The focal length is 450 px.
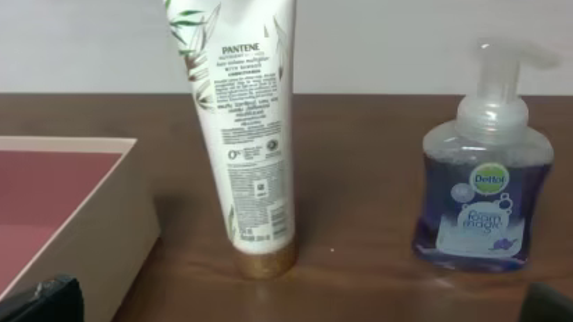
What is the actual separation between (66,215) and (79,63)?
0.34 metres

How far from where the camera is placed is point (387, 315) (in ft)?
0.98

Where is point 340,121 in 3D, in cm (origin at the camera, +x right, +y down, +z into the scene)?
(6.5, -4.8, 54.3)

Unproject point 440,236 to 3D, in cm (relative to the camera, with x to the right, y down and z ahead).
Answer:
(10.9, 5.3, 31.7)

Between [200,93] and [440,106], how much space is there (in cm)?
38.3

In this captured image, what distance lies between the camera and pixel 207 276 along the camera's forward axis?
340 millimetres

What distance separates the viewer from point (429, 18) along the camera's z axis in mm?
534

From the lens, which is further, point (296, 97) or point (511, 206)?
point (296, 97)

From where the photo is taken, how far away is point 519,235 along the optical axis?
0.993 feet

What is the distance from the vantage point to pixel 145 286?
0.34 meters

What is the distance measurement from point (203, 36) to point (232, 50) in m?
0.02

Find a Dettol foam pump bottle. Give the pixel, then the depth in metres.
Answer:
(483,188), 0.285 metres

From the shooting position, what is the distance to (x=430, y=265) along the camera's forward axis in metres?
0.33

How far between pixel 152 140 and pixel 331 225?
0.844ft

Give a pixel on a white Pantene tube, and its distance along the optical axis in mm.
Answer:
(245, 128), 273 mm

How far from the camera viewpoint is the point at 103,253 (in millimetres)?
293

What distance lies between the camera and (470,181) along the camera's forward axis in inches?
11.22

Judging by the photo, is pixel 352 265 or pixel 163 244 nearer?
pixel 352 265

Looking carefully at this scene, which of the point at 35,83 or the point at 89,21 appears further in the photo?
the point at 35,83
